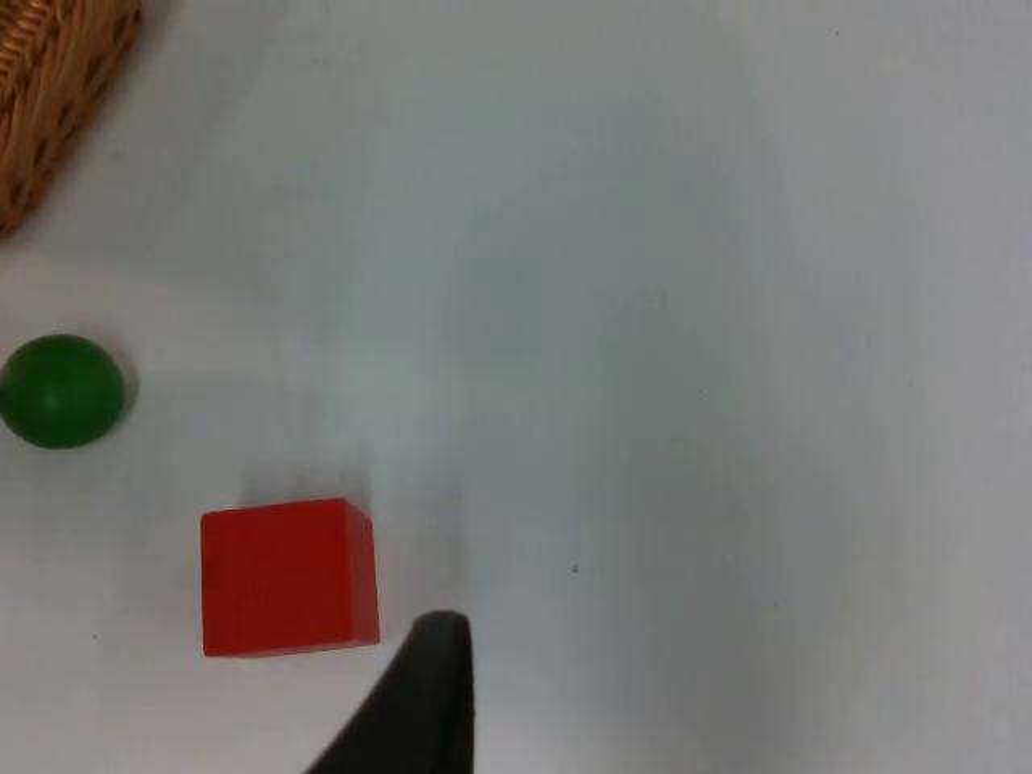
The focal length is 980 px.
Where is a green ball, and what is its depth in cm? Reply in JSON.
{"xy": [62, 386], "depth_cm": 36.5}
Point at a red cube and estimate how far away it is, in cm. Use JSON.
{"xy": [287, 571], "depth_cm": 32.9}
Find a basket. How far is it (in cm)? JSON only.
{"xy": [62, 47], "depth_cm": 37.7}
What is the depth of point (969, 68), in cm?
42.9
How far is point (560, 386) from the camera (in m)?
0.397
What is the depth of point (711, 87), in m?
0.432
